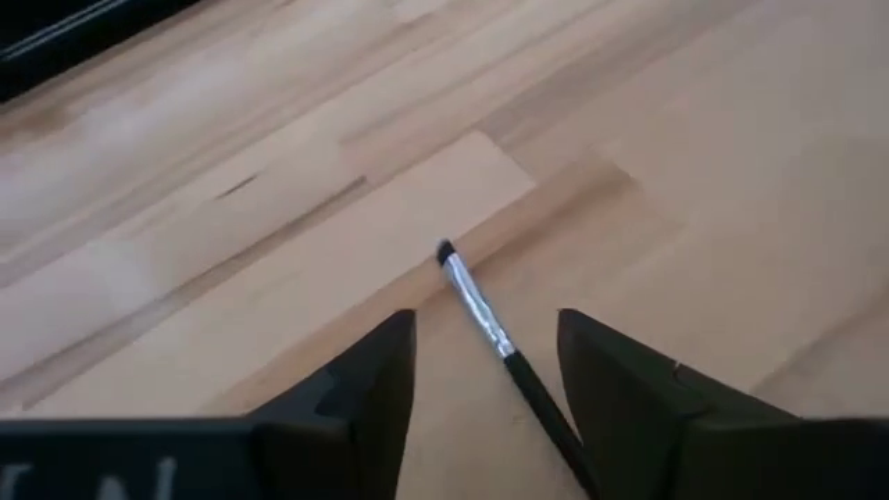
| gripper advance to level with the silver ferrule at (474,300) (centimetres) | 4 |
